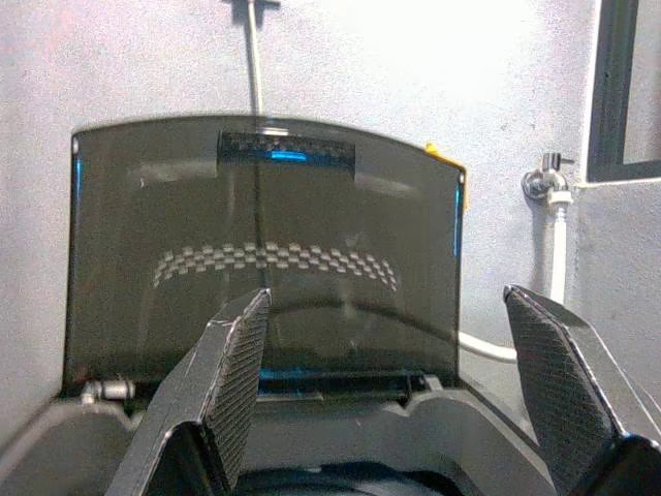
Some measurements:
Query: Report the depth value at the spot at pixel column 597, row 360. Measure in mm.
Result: 77 millimetres
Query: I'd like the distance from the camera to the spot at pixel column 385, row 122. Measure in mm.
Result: 647 millimetres
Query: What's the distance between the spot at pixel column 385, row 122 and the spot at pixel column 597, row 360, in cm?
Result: 60.8 centimetres
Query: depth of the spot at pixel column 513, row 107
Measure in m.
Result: 0.721 metres
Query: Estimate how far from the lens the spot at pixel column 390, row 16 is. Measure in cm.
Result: 64.0 centimetres
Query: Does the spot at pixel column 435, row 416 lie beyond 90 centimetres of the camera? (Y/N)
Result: N
